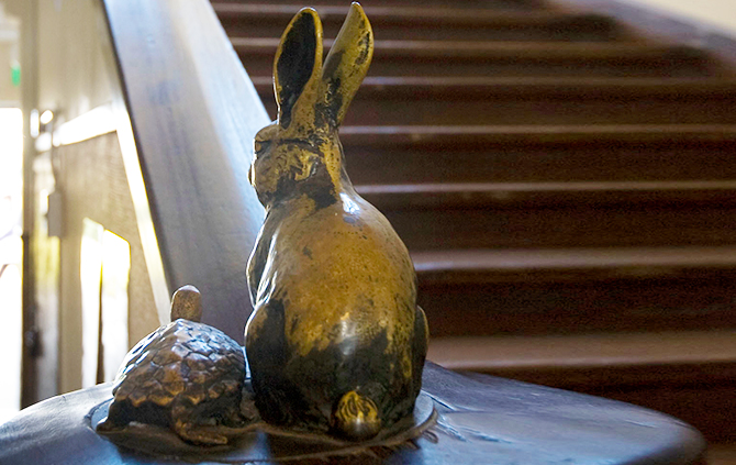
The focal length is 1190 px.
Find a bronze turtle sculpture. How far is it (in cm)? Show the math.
Location: (181, 378)
Edges: (152, 423), (214, 328)
Apparent size = √((214 − 152)² + (423 − 328)²) = 113 px
Real size ≈ 7.5 cm
Depth = focal length × real size ÷ apparent size = 1190 × 7.5 ÷ 113 = 79.0 cm
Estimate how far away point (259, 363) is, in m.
0.788
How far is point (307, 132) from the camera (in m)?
0.852
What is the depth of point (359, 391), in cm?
77.1
